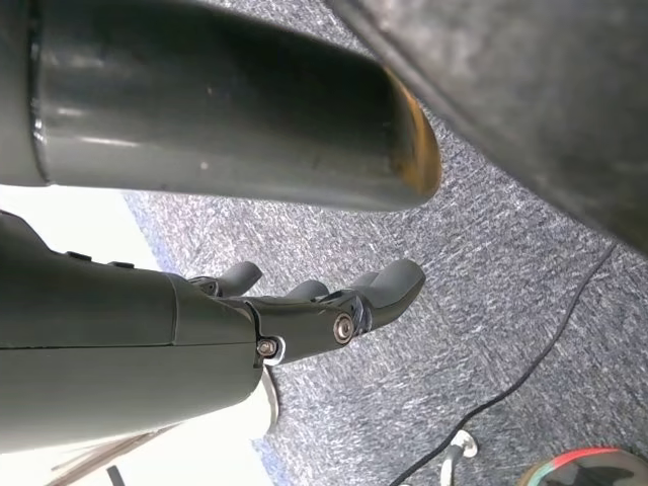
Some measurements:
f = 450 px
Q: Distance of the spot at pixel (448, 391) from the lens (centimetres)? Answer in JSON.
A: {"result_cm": 65.8}
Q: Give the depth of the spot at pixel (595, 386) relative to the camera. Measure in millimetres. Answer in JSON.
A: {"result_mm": 528}
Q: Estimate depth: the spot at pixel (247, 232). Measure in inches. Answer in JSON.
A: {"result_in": 34.2}
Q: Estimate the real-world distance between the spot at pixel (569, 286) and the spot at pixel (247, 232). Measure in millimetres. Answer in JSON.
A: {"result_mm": 552}
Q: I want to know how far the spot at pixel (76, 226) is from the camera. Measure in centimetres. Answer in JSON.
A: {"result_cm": 106.8}
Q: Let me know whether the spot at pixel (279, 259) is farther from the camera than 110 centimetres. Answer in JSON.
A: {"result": false}
